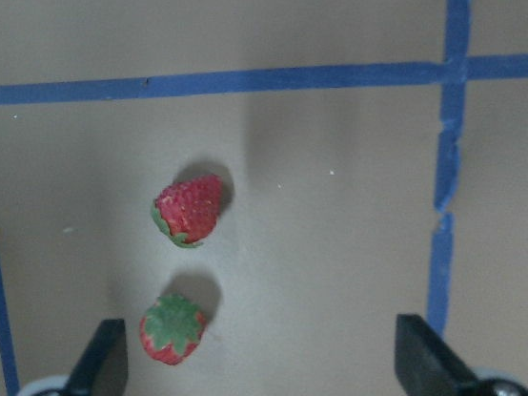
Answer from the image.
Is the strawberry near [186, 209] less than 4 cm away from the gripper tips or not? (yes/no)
no

